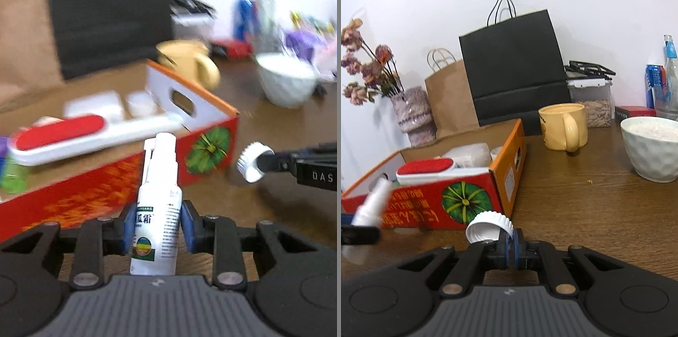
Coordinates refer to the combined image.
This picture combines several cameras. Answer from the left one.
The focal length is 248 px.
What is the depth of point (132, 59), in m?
0.511
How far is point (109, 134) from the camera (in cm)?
30.0
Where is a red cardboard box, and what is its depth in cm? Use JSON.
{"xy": [81, 204], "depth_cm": 20.6}
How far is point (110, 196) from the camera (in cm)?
21.8
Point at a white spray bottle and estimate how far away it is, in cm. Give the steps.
Position in the image: (157, 207)
Edge pixels: (137, 203), (181, 207)
Size in the image = sqrt((181 - 137)^2 + (207 - 203)^2) = 44 px
Physical size: about 2.5 cm
Distance = focal length * physical size / size in the image = 248 * 2.5 / 44 = 14.1 cm
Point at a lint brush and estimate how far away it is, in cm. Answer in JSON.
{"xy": [81, 138], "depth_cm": 28.5}
